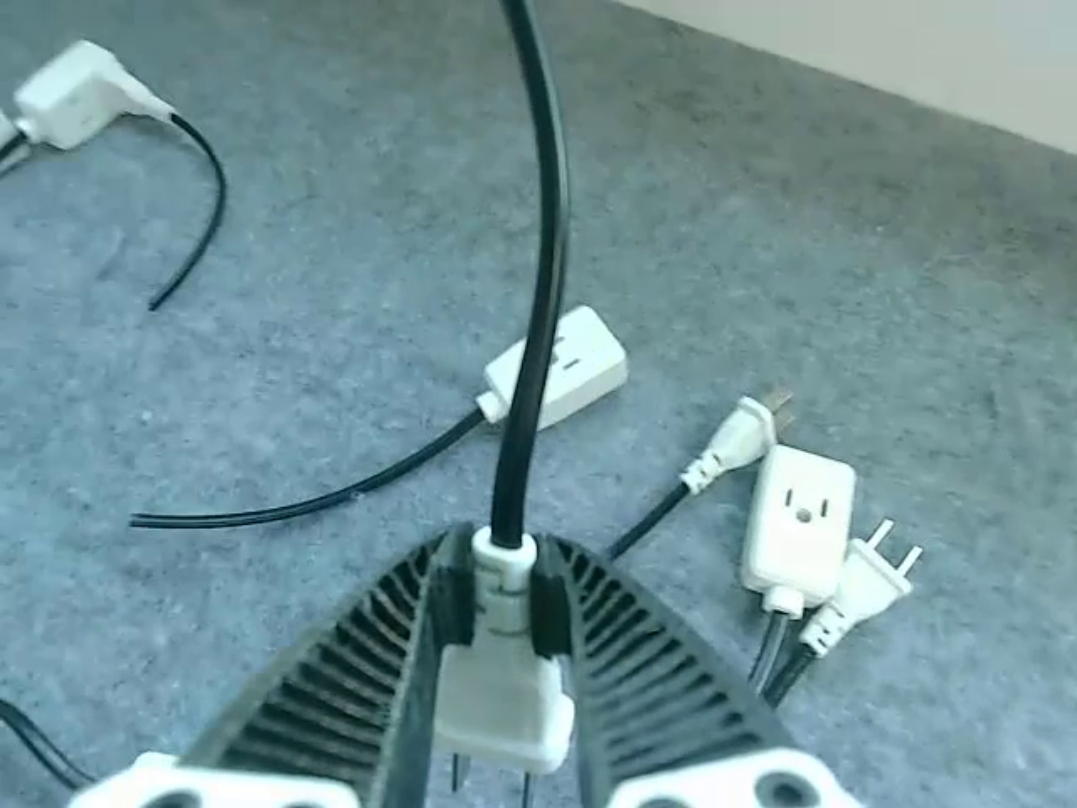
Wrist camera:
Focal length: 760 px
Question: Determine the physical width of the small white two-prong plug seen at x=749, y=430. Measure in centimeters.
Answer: 1.9 cm.

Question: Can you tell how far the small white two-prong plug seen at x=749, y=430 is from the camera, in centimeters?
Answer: 26.8 cm.

